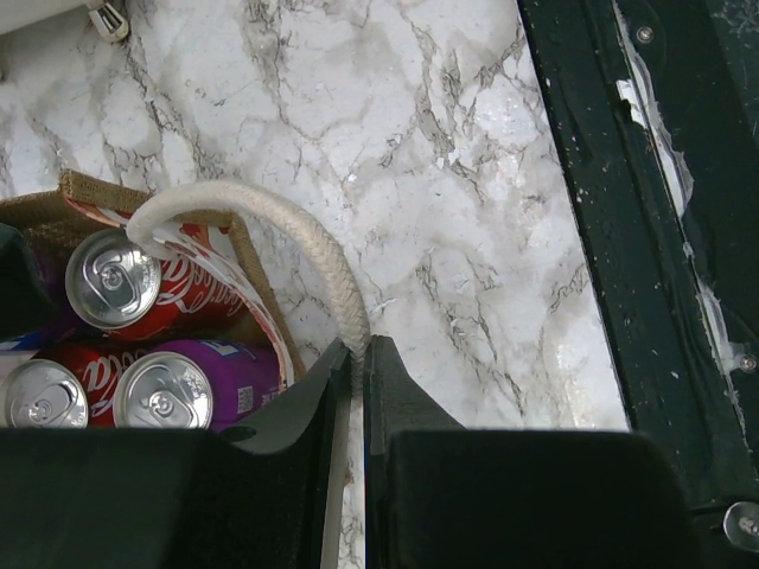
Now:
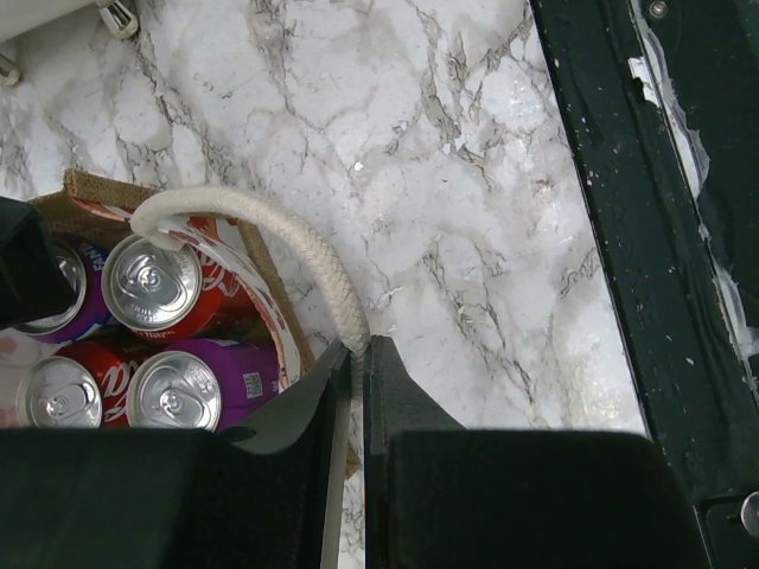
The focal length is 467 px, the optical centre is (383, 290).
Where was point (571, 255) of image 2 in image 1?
[561, 270]
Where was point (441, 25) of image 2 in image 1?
[436, 41]
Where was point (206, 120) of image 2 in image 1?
[198, 127]
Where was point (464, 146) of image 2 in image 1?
[457, 160]
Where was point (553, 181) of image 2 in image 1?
[544, 198]
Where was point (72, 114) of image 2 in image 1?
[57, 116]
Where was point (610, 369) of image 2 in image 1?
[598, 382]
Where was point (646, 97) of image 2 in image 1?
[634, 119]
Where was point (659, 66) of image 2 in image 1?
[646, 89]
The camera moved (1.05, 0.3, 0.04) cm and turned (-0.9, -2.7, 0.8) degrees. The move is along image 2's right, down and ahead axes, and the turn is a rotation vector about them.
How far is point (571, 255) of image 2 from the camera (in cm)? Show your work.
Match in image 1: (561, 270)
Lens distortion: small
Corrected for the turn = (561, 270) rotated by (0.9, 2.7, -0.8) degrees = (586, 259)
Parallax in x = 586 - 571 = 15 px
Pixels from centre = 586 - 383 = 203 px
Depth = (focal length * move right - pixels from centre * move ahead) / parallax = (467 * 1.05 - 203 * 0.04) / 15 = (490.35 - 8.12) / 15 = 482.23 / 15 = 32.1 cm
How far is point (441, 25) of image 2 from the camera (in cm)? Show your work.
Match in image 1: (436, 41)
Lens distortion: small
Corrected for the turn = (436, 41) rotated by (0.9, 2.7, -0.8) degrees = (455, 29)
Parallax in x = 455 - 441 = 14 px
Pixels from centre = 455 - 383 = 72 px
Depth = (focal length * move right - pixels from centre * move ahead) / parallax = (467 * 1.05 - 72 * 0.04) / 14 = (490.35 - 2.88) / 14 = 487.47 / 14 = 34.8 cm
